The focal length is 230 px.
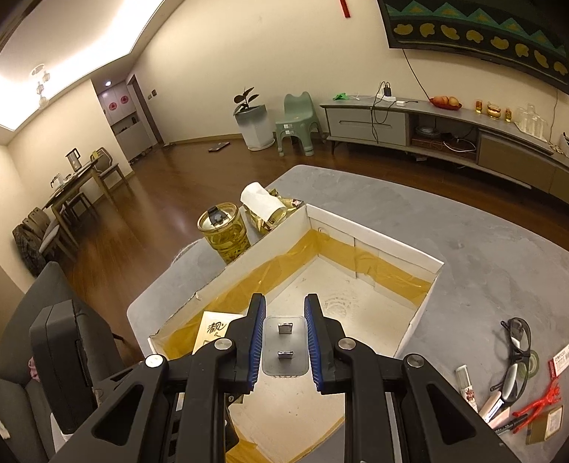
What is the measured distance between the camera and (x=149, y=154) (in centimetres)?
456.5

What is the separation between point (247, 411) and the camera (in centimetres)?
24.2

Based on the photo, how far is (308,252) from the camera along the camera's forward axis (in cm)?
40.1

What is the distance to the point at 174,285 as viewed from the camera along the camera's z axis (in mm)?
476

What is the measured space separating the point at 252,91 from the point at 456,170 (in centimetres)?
212.3

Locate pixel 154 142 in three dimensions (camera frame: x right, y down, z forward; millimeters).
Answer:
(-3165, -2202, 4650)

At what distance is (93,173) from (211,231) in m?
2.960

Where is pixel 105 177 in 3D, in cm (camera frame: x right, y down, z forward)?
(-300.1, -95.5, 289.9)

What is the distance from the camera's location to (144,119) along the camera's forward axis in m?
4.219

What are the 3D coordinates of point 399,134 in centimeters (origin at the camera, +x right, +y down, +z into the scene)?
(74.8, -64.1, 126.8)

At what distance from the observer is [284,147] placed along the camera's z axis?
2199 mm

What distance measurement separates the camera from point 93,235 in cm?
219.9

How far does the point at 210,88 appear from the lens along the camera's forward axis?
2.521 metres

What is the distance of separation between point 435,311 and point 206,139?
384.5 cm

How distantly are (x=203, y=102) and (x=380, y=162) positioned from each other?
2647 mm

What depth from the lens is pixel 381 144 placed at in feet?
4.616

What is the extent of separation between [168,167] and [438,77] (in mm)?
3397

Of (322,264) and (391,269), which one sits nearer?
(391,269)

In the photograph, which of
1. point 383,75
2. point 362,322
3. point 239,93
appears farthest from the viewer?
point 239,93

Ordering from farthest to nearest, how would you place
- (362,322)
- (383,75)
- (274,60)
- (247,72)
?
(247,72), (274,60), (383,75), (362,322)

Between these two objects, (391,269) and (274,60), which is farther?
(274,60)

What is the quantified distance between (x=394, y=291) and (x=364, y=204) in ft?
0.861

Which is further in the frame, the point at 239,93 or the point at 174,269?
the point at 239,93
